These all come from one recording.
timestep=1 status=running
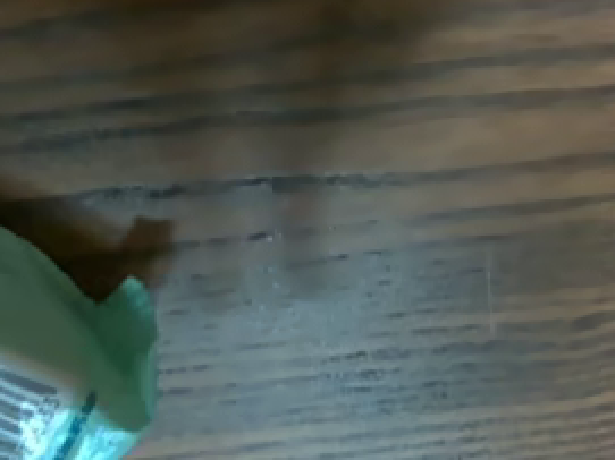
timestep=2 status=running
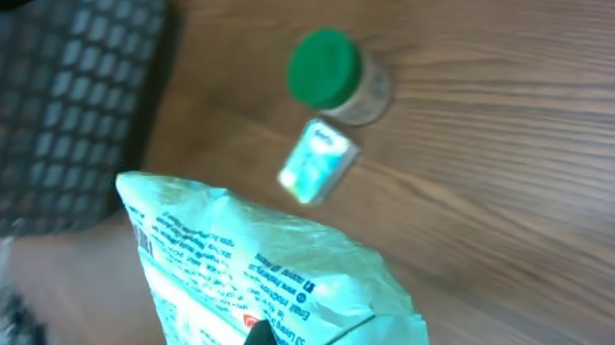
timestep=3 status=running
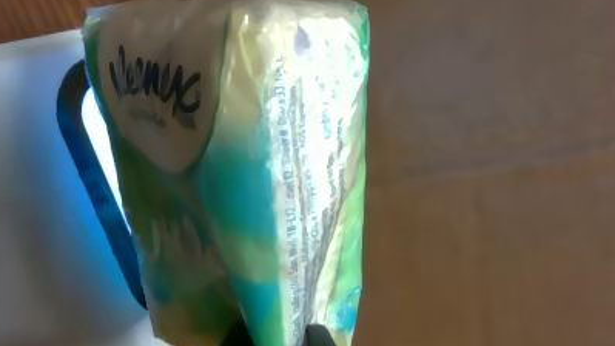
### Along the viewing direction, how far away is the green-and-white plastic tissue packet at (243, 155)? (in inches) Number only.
2.9

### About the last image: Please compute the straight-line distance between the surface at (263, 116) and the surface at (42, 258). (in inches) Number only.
3.0

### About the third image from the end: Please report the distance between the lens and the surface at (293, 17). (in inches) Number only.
3.3

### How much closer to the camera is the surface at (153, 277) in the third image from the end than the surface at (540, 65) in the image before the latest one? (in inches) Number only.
9.8

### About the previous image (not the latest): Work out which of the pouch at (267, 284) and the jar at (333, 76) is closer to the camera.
pouch

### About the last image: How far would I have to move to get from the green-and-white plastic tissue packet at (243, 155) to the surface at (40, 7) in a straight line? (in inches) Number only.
6.9

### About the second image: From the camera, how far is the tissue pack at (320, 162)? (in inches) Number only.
16.6

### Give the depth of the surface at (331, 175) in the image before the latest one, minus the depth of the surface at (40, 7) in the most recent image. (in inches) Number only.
8.7

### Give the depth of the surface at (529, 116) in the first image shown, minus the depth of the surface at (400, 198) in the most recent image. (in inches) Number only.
-5.4

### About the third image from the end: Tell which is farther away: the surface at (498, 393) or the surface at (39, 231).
surface at (498, 393)

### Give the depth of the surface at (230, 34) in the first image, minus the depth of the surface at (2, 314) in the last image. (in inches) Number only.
-1.1

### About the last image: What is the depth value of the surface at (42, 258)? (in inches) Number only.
4.5

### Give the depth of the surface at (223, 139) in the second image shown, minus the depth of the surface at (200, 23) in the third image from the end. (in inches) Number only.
18.2

